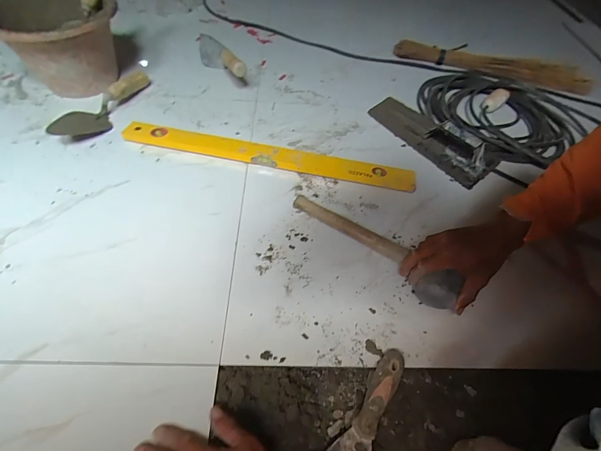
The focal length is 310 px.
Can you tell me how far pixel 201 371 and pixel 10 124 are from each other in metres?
0.69

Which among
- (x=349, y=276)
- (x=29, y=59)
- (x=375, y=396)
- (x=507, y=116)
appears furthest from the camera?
(x=507, y=116)

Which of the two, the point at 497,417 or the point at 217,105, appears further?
the point at 217,105

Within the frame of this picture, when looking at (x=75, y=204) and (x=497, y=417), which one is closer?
(x=497, y=417)

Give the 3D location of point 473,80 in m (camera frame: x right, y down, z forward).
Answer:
(0.481, -0.403, 0.864)

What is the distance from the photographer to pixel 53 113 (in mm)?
702

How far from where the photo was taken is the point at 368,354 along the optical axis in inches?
17.09

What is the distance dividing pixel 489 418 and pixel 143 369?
466 millimetres

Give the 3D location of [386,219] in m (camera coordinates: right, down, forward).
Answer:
(0.159, -0.012, 0.578)

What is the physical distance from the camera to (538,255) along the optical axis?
0.52 metres

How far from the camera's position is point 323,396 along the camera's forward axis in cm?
42.0

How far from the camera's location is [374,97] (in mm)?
826

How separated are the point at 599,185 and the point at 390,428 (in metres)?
0.39

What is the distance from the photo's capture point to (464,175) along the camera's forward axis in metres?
0.66

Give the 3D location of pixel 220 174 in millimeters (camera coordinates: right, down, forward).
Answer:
(-159, -101, 619)

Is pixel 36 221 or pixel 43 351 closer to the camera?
pixel 43 351

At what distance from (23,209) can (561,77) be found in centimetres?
138.2

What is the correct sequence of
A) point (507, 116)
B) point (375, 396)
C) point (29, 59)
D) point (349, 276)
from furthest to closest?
point (507, 116) → point (29, 59) → point (349, 276) → point (375, 396)

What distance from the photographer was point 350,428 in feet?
1.28

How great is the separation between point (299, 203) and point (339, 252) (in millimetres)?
114

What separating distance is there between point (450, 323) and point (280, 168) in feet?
1.33

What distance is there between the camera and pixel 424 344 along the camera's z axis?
1.469 feet

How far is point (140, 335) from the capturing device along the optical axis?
0.43m
